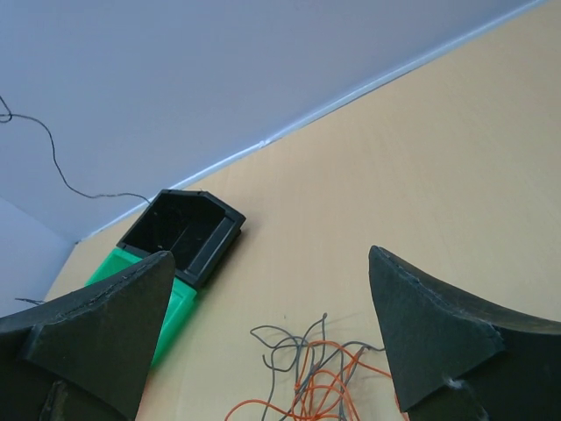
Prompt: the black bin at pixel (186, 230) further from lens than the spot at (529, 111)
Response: Yes

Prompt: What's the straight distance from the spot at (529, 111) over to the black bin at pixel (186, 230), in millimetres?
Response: My estimate is 513 mm.

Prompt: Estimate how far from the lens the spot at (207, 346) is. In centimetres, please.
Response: It's 40.8 cm away.

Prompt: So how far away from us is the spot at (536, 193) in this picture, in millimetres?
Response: I'd say 307 mm.

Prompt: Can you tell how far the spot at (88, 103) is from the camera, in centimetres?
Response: About 64.5 cm.

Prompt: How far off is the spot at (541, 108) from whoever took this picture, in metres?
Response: Depth: 0.363 m.

